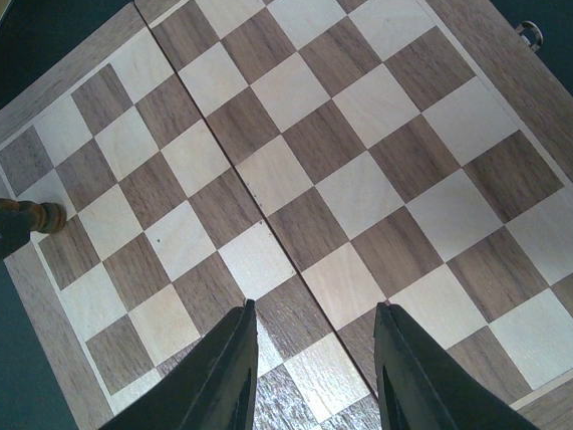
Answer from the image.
Input: Approach-axis distance from fingertips to the checkered wooden chessboard at column 322, row 151, please. (Unit: centimeters) Write numbers in words.
Output: ten centimetres
